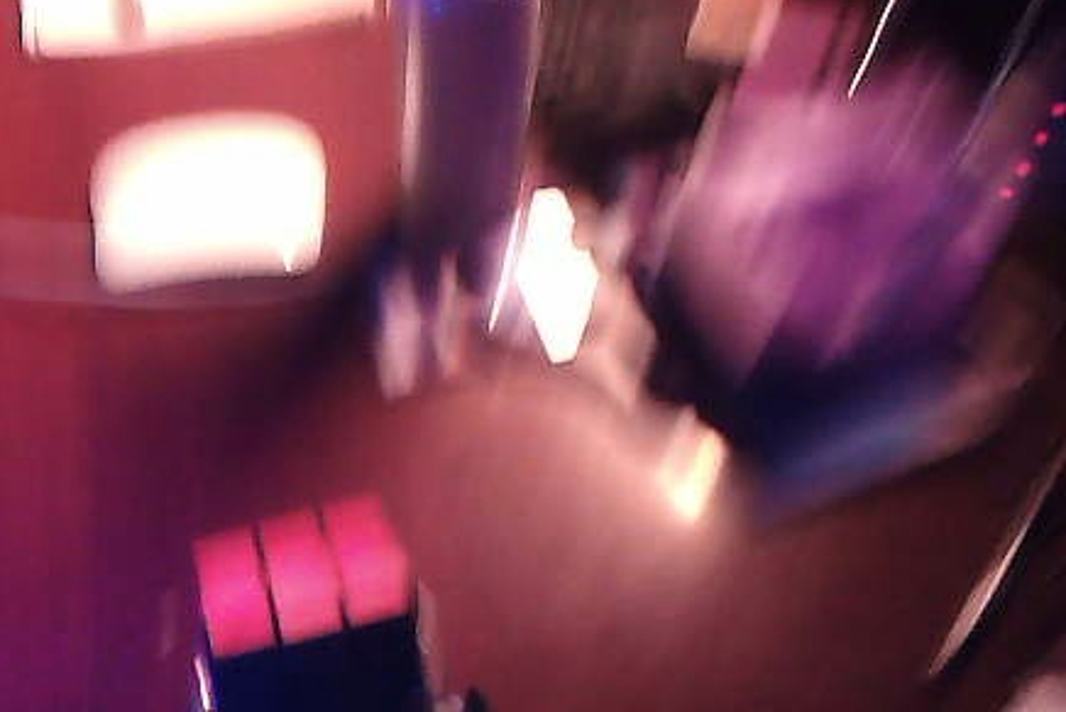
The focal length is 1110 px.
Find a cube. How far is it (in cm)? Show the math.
Location: (306, 661)
Edge pixels: (194, 679), (419, 650)
Apparent span = √((419 − 194)² + (679 − 650)²) = 227 px
Physical span ≈ 6.3 cm
Distance from the camera = focal length × physical span ÷ apparent span = 1110 × 6.3 ÷ 227 = 30.8 cm
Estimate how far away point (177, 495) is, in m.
0.501
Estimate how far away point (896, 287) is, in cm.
53.3
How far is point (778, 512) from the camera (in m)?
0.521
